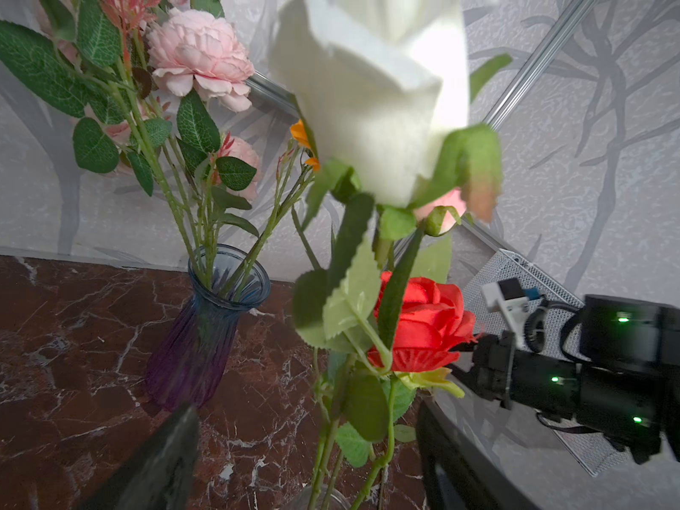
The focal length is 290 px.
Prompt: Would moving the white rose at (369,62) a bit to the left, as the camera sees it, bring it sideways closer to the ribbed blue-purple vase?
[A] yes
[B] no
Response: [A]

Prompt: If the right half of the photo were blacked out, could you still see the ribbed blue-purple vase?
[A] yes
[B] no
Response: [A]

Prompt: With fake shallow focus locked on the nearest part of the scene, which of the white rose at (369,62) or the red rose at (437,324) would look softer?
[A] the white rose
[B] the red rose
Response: [B]

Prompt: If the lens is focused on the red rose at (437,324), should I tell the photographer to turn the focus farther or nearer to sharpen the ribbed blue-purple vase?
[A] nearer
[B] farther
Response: [B]

